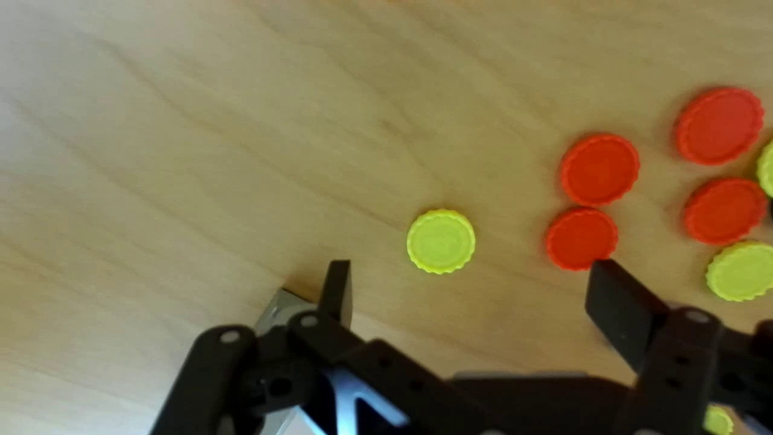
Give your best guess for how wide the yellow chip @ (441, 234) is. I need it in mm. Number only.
31
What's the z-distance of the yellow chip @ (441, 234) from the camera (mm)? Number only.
202
